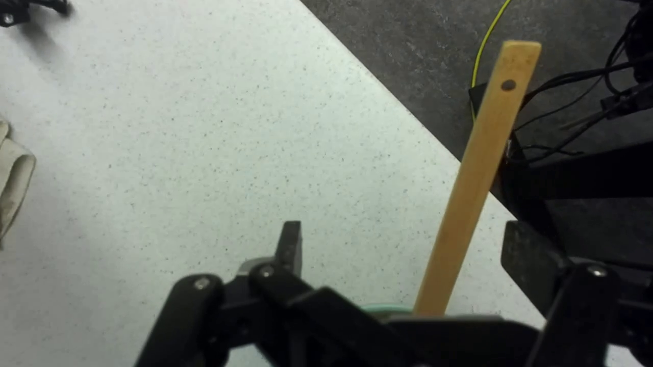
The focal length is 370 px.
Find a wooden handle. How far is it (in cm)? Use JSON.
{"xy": [520, 51], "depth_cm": 12.3}
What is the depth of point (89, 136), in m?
0.334
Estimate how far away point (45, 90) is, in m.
0.342
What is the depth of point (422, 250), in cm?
28.3
